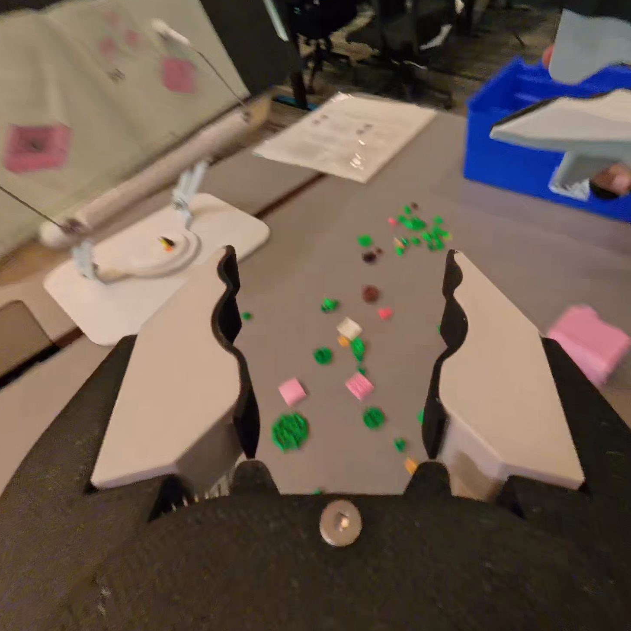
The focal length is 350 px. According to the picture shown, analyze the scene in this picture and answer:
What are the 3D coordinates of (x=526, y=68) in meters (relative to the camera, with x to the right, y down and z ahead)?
(0.327, -0.381, 0.474)

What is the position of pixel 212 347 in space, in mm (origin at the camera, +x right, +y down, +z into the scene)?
(-24, 7, 89)

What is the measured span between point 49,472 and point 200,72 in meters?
0.357

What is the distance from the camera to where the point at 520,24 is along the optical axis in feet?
10.525

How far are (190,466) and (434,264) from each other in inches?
14.11

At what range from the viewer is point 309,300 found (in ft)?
1.206

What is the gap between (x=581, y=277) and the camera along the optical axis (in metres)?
0.338

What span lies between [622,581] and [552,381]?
0.036 m

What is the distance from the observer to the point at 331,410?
293mm

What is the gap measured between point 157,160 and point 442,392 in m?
0.304

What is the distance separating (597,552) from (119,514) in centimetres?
7.2

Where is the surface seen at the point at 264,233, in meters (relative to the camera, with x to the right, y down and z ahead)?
(-0.061, -0.106, 0.438)

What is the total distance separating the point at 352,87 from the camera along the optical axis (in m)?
2.545

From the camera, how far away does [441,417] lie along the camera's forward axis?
2.82 inches

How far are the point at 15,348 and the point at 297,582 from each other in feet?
1.439

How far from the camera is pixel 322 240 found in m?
0.424

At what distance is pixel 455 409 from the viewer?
0.070 metres

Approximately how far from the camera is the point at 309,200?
48.1cm
